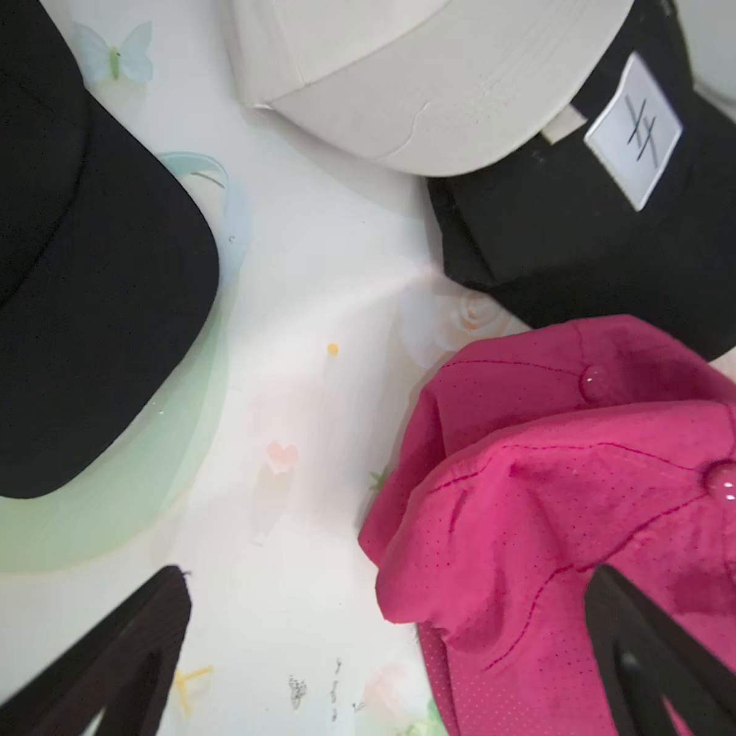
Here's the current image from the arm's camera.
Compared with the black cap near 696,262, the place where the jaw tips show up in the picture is lower.
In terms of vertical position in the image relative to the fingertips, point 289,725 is further down.
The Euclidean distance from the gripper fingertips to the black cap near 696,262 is 23.4 centimetres.
